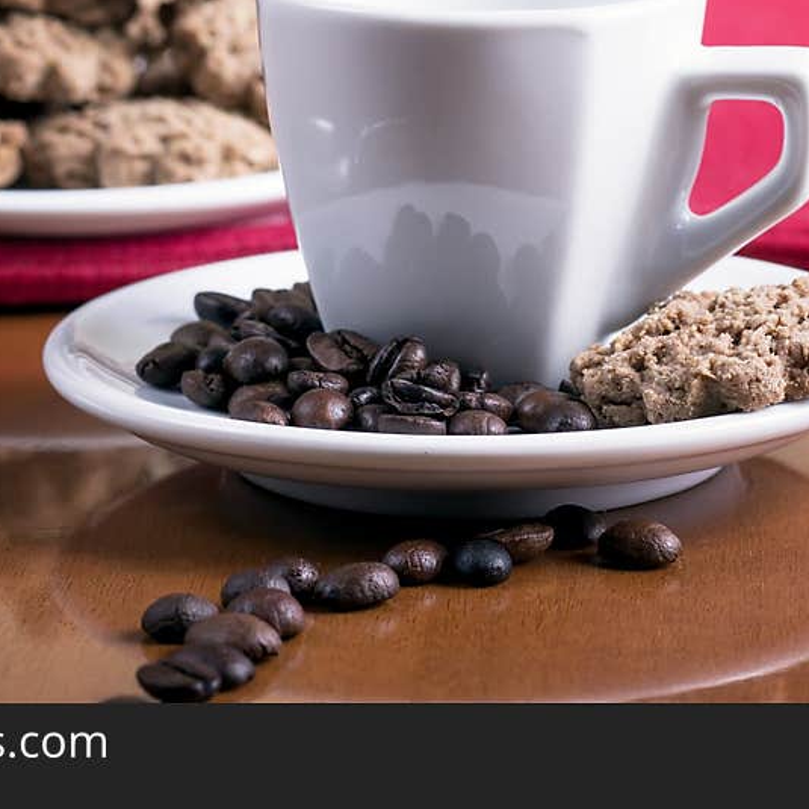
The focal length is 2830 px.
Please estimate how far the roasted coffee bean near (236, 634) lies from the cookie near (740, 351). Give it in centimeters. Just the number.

8

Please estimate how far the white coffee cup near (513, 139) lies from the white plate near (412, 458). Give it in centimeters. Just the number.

6

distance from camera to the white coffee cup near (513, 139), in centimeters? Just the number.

40

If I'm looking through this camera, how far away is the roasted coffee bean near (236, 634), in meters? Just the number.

0.36

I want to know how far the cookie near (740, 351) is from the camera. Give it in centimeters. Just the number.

39

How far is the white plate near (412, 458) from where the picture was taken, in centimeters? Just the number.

37

